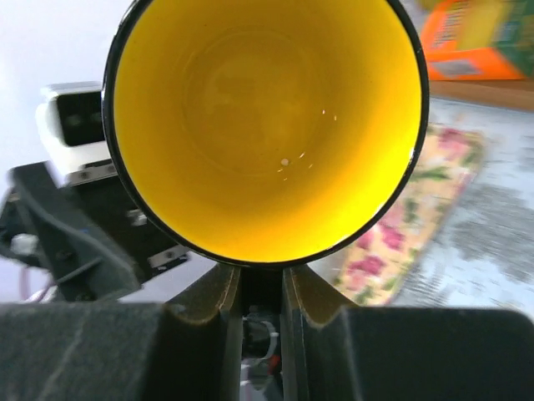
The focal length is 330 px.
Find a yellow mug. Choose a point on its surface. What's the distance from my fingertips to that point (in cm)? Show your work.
Where the fingertips would meet: pixel (264, 246), depth ~ 14.9 cm
Yellow mug: pixel (265, 120), depth ~ 15.5 cm
Forward = object depth - fingertip depth = 15.5 - 14.9 = 0.6 cm
Right of the fingertips ~ 0.1 cm
Down from the fingertips ~ -5.9 cm
Straight-line distance = sqrt(forward**2 + right**2 + down**2) = sqrt(0.6**2 + 0.1**2 + (-5.9)**2) = 5.9 cm
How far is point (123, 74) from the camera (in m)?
0.090
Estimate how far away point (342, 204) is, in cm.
11.7
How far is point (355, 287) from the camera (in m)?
0.476
